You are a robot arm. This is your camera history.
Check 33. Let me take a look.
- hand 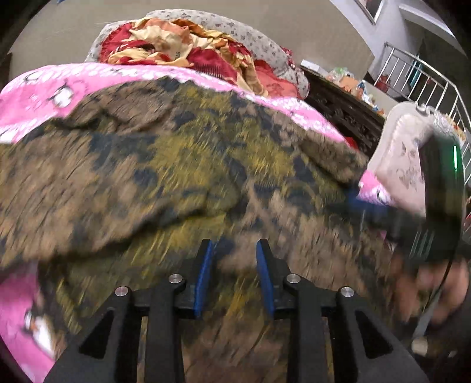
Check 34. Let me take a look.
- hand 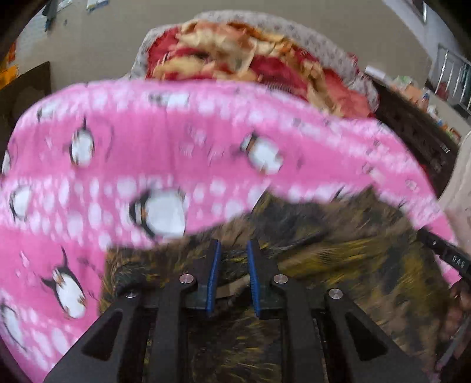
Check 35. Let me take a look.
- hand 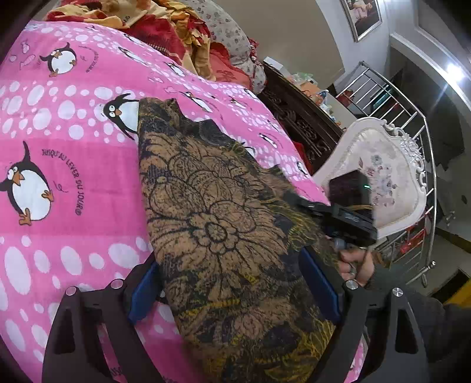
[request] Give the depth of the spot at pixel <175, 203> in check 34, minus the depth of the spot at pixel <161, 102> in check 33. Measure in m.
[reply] -0.058 m
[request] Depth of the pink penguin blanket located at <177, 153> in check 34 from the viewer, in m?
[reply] 0.159 m
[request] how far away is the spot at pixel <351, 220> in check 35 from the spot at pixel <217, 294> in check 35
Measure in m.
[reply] 0.205 m
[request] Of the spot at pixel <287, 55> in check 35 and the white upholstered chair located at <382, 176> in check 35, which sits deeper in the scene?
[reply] The spot at pixel <287, 55> in check 35
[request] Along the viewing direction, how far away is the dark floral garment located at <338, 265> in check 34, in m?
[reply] 0.117 m
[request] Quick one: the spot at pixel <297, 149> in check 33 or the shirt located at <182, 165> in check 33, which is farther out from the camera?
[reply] The spot at pixel <297, 149> in check 33
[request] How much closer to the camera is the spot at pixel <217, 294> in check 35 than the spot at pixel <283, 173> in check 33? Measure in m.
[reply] 0.148 m
